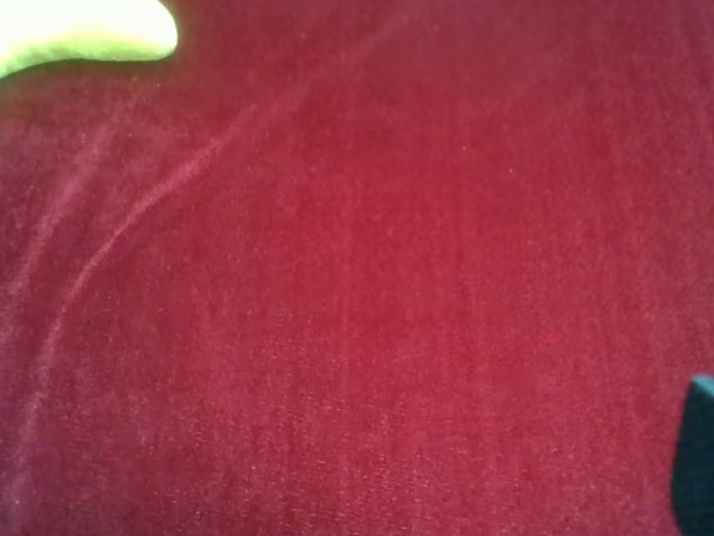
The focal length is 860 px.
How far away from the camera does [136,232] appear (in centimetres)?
45.6

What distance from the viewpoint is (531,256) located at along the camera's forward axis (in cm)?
42.4

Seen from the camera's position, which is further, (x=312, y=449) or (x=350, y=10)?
(x=350, y=10)

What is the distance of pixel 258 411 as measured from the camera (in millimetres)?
391

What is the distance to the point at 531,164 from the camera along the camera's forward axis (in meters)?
0.457

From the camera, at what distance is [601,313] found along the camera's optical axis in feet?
1.321

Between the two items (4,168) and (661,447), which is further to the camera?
(4,168)

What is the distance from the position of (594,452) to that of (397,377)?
3.59 inches

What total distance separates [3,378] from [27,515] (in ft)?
0.233

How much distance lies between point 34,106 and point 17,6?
5.7cm

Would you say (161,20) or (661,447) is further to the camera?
(161,20)

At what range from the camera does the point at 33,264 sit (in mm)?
451

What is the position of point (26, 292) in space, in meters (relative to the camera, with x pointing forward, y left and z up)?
(0.441, 0.166, -0.012)

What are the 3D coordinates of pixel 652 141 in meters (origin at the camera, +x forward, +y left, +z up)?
(0.457, -0.156, 0.067)

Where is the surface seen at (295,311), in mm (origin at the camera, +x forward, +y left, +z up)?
(419, 30, -21)

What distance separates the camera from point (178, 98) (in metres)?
0.509

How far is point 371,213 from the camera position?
0.448m

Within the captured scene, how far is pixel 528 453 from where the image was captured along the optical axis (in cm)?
36.8

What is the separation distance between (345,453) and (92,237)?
183 millimetres

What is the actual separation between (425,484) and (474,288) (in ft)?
0.330

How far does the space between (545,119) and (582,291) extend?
0.112 metres
